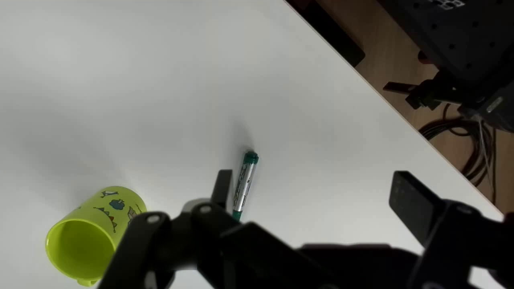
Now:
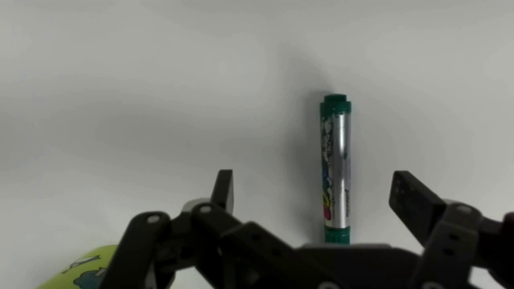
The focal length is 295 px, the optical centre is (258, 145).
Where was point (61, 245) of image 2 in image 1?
[93, 179]
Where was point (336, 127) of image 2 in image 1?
[248, 168]
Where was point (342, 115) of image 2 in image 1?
[252, 164]
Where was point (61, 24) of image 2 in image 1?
[125, 71]
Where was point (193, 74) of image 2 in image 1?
[189, 119]
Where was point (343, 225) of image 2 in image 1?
[239, 210]
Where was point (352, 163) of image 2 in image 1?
[251, 184]
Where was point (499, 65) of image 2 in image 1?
[328, 161]
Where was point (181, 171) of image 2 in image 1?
[169, 162]
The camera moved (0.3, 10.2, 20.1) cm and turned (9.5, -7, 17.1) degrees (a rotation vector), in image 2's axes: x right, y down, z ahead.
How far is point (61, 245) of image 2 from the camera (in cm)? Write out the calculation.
Match in image 1: (93, 179)
Lens distortion: small
Corrected for the turn = (93, 179) rotated by (-9.5, 7, -17.1) degrees = (155, 268)
Parallax in x = 155 − 61 = 94 px
Pixels from centre = 155 − 258 = -103 px
Depth = (focal length × move right − pixels from centre × move ahead) ÷ parallax = (295 × 0.3 − (-103) × 20.1) ÷ 94 = (88.5 − (-2070.3)) ÷ 94 = 2158.8 ÷ 94 = 23.0 cm
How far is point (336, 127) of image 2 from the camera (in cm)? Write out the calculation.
Match in image 1: (248, 168)
Lens distortion: small
Corrected for the turn = (248, 168) rotated by (-9.5, 7, -17.1) degrees = (299, 214)
Parallax in y = 214 − 127 = 87 px
Pixels from centre = 214 − 145 = 69 px
Depth = (focal length × move down − pixels from centre × move ahead) ÷ parallax = (295 × 10.2 − 69 × 20.1) ÷ 87 = (3009 − 1386.9) ÷ 87 = 1622.1 ÷ 87 = 18.6 cm
